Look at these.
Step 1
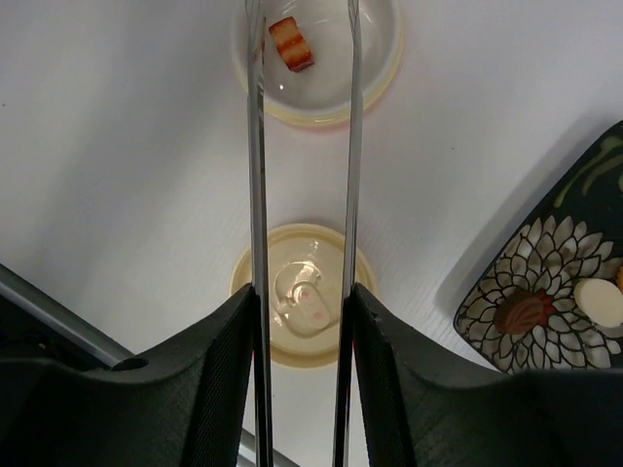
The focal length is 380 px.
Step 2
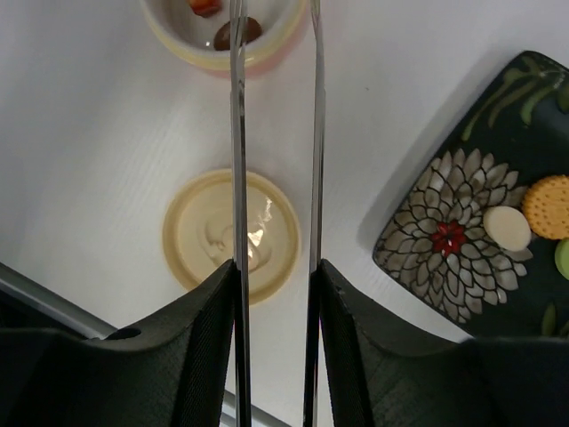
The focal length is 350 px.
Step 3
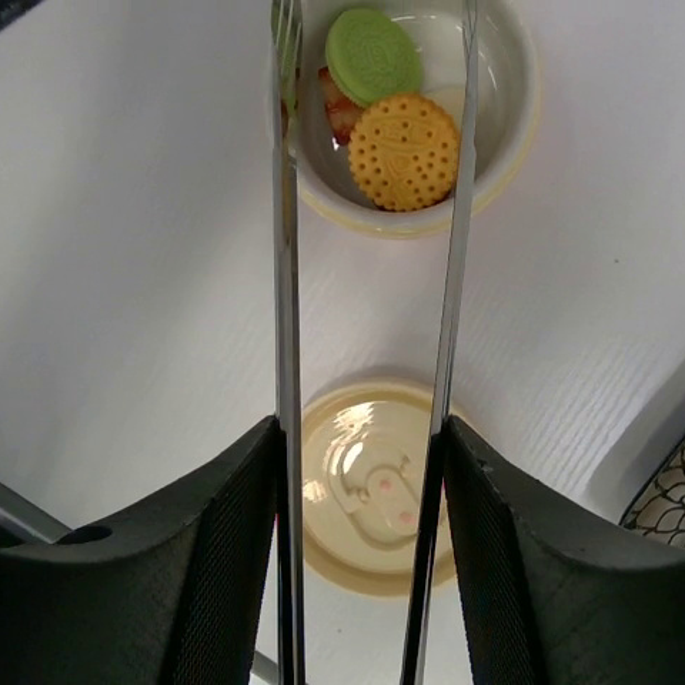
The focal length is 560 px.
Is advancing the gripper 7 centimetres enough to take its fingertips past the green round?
nope
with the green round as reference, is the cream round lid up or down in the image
down
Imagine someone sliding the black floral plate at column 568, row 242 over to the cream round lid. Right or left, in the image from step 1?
left
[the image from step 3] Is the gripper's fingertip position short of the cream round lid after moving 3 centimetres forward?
yep
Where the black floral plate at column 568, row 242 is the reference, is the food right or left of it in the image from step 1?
left
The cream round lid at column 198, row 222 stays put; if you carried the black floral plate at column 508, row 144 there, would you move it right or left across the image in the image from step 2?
left
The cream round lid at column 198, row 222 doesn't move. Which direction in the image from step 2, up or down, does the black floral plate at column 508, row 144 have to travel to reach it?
down
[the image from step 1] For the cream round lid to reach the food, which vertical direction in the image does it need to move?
up
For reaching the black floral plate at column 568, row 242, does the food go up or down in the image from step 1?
down
